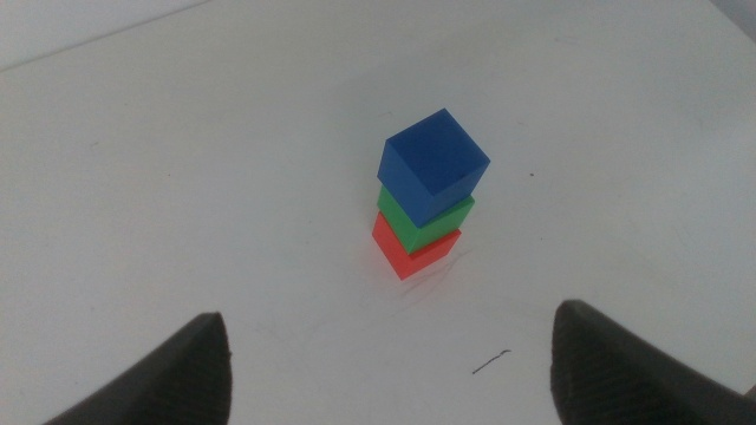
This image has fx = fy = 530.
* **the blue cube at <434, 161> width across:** 6.6 cm
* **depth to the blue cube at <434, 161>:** 34.2 cm
